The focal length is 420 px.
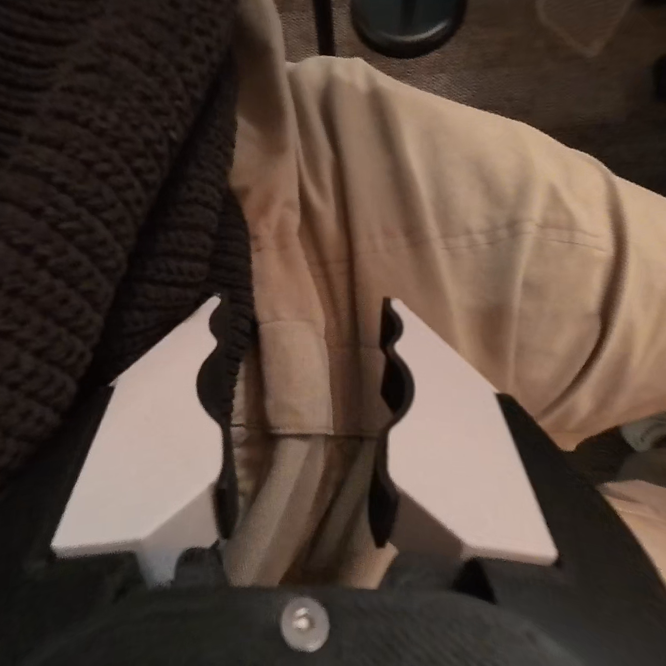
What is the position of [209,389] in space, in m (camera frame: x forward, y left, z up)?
(0.096, 0.030, -0.013)

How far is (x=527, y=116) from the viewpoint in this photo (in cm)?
87.5

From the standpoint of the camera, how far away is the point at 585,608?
5.7cm

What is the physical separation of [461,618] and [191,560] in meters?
0.036

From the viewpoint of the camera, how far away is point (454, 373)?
0.099 m

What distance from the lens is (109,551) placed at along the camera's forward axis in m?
0.059

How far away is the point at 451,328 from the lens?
0.190 metres

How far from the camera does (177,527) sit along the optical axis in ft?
0.209

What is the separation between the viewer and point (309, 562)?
0.582ft

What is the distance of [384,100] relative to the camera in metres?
0.220

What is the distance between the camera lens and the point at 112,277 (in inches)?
3.65

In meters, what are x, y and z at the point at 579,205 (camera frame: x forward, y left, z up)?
(0.222, -0.124, 0.065)

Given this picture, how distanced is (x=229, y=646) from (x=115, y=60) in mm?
124

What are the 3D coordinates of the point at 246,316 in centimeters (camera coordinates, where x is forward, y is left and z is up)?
(15.1, 3.3, 0.6)
